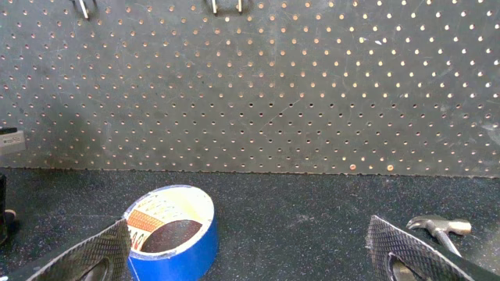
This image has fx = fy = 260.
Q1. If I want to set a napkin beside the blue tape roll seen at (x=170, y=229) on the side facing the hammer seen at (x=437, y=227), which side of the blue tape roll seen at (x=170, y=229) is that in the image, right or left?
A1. right

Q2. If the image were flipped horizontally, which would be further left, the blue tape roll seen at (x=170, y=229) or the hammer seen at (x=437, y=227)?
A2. the hammer

